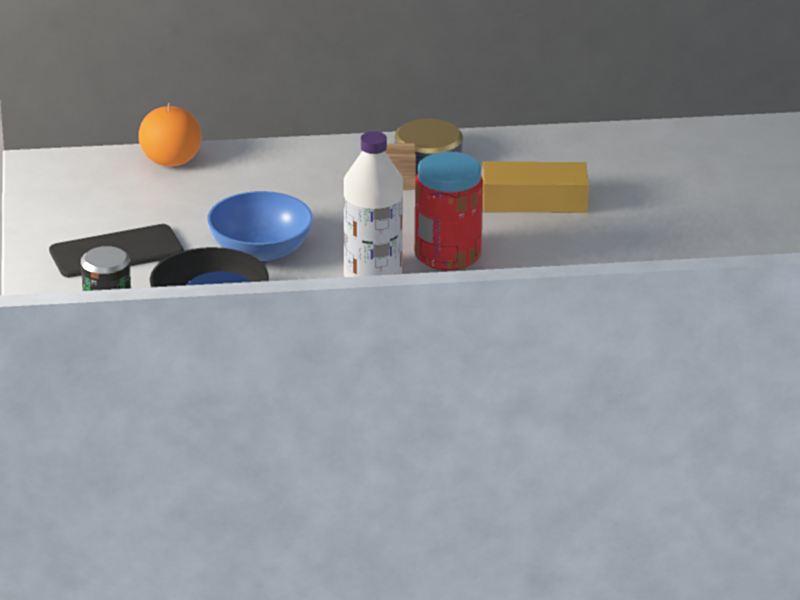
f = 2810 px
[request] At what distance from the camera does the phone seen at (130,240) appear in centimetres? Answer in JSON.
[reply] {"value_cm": 332}
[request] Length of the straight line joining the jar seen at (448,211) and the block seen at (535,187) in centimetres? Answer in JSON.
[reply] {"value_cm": 18}
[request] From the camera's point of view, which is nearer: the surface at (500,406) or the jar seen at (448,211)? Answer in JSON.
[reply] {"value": "surface at (500,406)"}
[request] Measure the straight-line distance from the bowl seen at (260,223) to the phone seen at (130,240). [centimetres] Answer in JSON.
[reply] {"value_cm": 16}
